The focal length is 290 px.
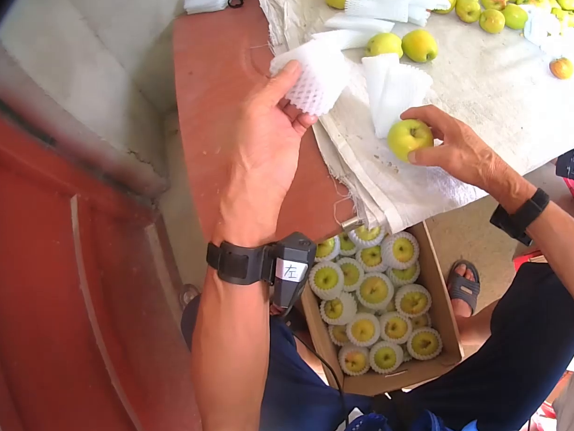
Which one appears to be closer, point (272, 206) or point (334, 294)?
point (272, 206)

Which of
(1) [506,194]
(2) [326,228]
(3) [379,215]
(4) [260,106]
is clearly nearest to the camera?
(4) [260,106]

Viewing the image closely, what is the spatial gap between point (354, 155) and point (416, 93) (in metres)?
0.127

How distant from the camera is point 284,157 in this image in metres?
0.276

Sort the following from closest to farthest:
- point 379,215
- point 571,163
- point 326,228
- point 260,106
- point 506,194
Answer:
point 260,106 < point 506,194 < point 379,215 < point 326,228 < point 571,163

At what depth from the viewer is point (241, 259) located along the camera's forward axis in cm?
25.1

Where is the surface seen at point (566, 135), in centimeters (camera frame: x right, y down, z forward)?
(54.0, -19.2, 36.0)

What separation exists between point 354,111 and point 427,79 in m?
0.132

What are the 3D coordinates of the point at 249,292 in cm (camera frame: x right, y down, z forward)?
(-3.8, 7.1, 26.7)

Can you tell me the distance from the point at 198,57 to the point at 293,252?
557 millimetres

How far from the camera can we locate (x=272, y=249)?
10.14 inches

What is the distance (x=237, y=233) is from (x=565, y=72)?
2.352ft

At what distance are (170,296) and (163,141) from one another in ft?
1.933

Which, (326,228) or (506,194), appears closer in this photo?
(506,194)

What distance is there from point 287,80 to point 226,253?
0.535 ft

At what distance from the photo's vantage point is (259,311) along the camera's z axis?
0.276 m

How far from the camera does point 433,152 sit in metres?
0.300

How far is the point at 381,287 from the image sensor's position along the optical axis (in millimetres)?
594

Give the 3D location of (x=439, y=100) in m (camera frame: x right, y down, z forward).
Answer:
(0.245, -0.208, 0.418)

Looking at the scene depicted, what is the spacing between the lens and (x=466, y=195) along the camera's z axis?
36.0 cm

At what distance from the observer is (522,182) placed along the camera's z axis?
243mm

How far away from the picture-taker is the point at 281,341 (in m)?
0.396
